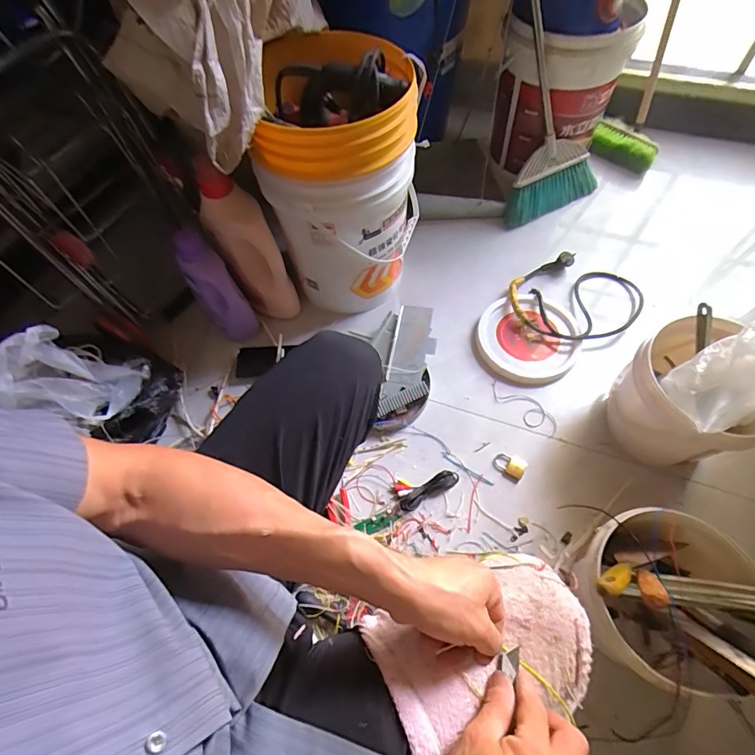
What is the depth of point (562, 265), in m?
0.986
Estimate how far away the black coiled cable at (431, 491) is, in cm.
81.7
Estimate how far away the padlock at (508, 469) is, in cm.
83.8
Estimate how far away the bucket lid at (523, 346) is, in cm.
97.8
